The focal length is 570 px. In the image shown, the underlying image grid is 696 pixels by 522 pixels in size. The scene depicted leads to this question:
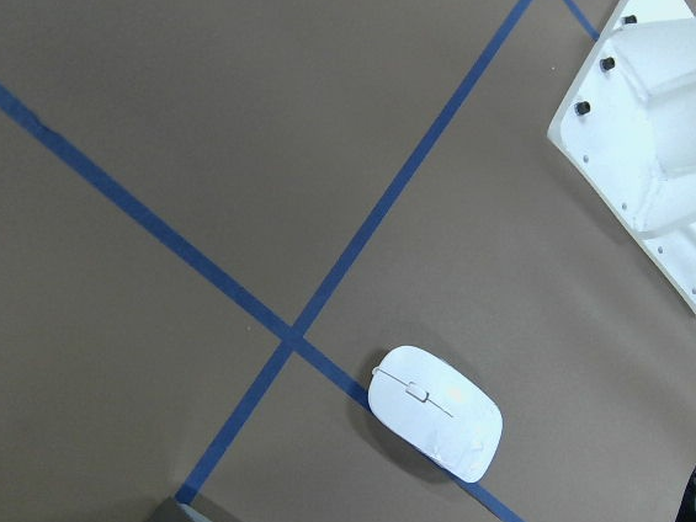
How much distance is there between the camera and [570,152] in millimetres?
476

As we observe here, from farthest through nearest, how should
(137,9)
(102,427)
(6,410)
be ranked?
(137,9), (102,427), (6,410)

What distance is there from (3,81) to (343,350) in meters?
0.243

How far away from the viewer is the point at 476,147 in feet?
1.447

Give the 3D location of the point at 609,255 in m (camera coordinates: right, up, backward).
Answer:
(0.225, 0.005, -0.496)

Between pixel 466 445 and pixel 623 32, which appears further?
pixel 623 32

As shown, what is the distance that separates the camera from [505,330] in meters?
0.437

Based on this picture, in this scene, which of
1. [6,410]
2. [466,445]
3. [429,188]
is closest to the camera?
[6,410]

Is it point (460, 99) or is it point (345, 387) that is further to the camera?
point (460, 99)

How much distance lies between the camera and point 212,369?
0.330 meters

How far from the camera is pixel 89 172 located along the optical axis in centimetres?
30.8

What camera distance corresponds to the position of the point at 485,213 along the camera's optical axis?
0.439 m

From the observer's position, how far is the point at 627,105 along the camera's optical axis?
507 millimetres

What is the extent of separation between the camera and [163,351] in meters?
0.318

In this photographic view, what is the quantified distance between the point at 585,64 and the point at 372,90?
8.65 inches

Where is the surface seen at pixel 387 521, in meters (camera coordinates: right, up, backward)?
(0.026, -0.171, -0.374)

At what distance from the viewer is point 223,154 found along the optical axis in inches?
13.59

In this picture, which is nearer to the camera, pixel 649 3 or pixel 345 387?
pixel 345 387

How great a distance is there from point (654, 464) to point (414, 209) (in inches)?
12.59

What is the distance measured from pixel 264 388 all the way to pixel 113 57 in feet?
0.685

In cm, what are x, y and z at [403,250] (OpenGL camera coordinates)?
(3.9, 0.7, -40.1)

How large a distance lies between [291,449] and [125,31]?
0.264m

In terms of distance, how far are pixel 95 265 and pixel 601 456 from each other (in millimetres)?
413
